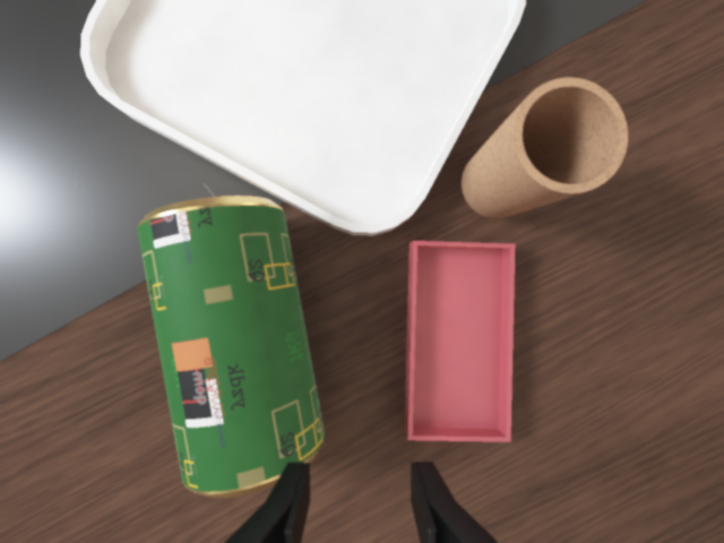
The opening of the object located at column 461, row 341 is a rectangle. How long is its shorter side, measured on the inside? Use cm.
5.1 cm

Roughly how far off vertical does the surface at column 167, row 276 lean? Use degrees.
67°

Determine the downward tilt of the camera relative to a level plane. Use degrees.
88°

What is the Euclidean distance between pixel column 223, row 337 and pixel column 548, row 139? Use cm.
17.7 cm

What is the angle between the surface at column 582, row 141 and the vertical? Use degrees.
1°

